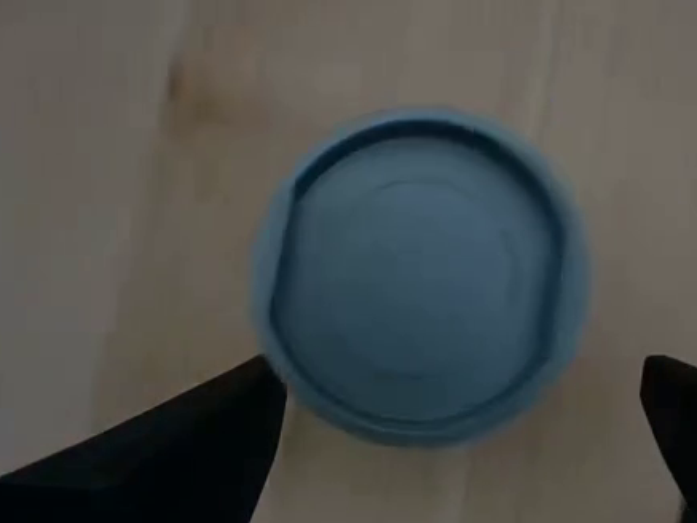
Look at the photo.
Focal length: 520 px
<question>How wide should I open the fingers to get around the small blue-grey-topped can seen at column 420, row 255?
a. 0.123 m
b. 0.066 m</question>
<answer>b. 0.066 m</answer>
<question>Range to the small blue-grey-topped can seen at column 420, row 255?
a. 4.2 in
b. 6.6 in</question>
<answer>a. 4.2 in</answer>
